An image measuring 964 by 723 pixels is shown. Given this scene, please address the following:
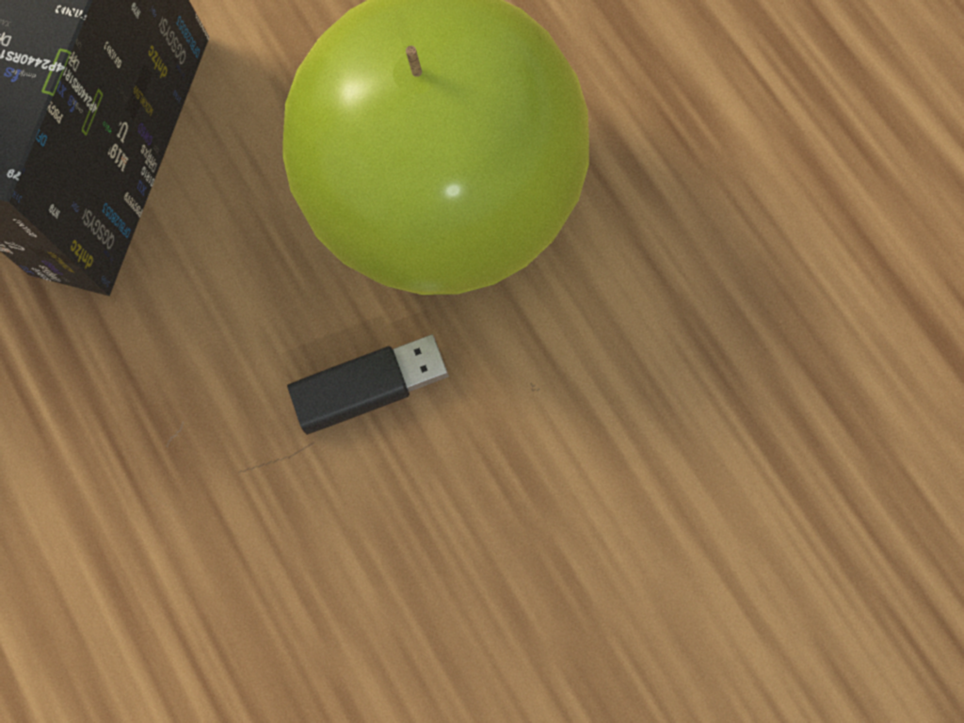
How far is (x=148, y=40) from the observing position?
0.374 metres

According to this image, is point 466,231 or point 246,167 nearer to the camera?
point 466,231

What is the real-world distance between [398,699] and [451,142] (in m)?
0.145

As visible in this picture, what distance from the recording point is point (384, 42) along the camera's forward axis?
323mm

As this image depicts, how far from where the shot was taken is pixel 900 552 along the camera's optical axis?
349 mm

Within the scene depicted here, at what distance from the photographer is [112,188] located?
37.5 centimetres

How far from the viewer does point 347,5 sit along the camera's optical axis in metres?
0.412

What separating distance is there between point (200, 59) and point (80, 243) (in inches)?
3.10

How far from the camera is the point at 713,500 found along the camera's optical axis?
357mm

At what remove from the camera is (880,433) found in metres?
0.358

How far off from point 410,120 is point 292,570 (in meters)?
0.127

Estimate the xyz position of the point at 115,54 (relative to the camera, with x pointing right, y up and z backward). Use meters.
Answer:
(-0.098, 0.082, -0.358)

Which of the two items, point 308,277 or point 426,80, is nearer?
point 426,80

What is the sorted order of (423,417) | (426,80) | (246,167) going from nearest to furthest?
(426,80)
(423,417)
(246,167)

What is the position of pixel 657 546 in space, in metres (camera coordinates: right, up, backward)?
(0.047, -0.049, -0.355)

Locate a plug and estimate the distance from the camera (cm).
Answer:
(365, 383), 36.6 cm

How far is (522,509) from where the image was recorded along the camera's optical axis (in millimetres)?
361

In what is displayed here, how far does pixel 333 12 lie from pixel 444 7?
0.305ft
